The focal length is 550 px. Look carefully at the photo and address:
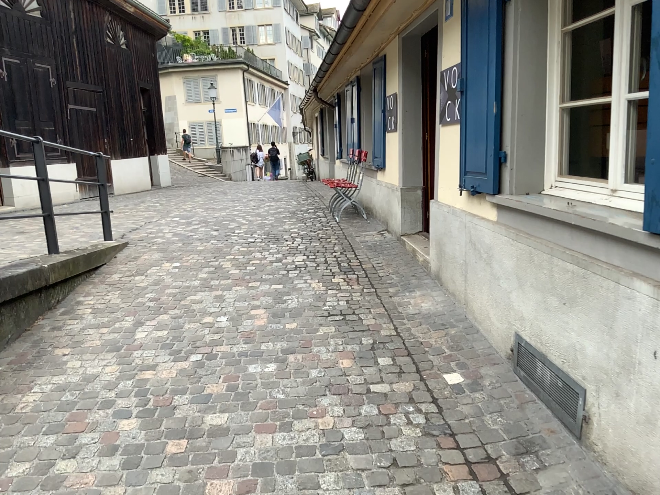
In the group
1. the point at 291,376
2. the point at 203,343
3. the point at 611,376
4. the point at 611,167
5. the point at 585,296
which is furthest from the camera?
the point at 203,343

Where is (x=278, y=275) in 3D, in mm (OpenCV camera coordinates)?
(-406, 248, 4844)

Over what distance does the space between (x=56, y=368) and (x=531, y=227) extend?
271cm

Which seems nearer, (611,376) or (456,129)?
(611,376)

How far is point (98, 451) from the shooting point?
238cm

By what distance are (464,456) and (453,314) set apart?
1.50 m

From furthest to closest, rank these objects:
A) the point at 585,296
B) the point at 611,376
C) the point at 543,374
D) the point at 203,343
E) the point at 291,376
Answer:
the point at 203,343, the point at 291,376, the point at 543,374, the point at 585,296, the point at 611,376

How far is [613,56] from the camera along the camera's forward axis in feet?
7.58

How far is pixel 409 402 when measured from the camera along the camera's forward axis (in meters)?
2.70

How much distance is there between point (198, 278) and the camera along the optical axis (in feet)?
15.8

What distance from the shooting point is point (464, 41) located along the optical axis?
3.35 m

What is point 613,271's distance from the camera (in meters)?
1.94

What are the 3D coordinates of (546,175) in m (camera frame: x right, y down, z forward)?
(1.21, -0.39, 2.98)

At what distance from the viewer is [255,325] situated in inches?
147

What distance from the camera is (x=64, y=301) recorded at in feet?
14.1

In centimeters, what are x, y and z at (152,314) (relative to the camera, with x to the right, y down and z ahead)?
(-125, 48, 397)

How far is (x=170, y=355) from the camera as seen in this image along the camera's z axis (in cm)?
330

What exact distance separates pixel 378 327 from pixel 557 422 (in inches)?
55.0

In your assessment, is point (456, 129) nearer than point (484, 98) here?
No

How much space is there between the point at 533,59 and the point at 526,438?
6.14 ft

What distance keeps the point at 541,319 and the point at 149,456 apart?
6.03ft

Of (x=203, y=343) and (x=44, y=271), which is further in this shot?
(x=44, y=271)

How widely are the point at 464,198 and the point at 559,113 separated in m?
0.78
